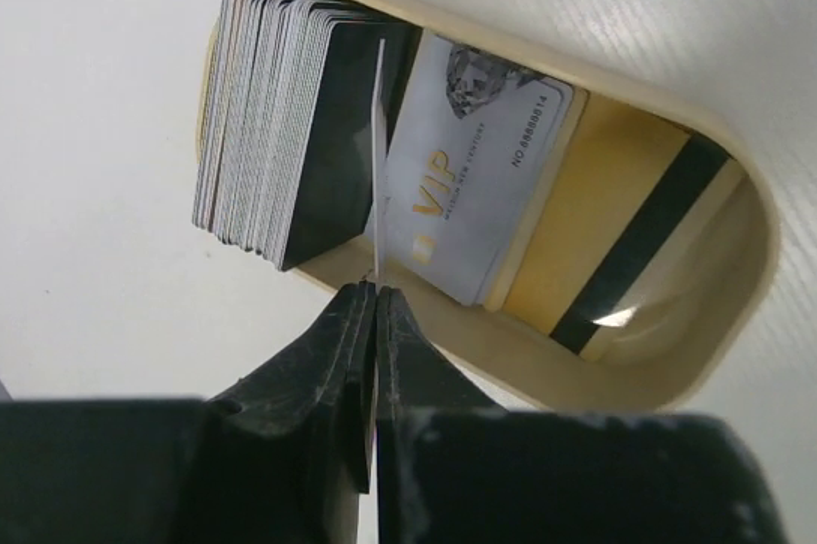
Is the tan oval tray near (660, 374) to the left or right of the silver VIP card in the image?
(a) right
(b) left
Answer:
a
From what you can see on screen, is the silver VIP card up or down from the tan oval tray near (660, 374)?
(a) down
(b) up
Answer:
b
Is the silver VIP card wider than a width of 2.7 inches?
(a) Yes
(b) No
Answer:
b
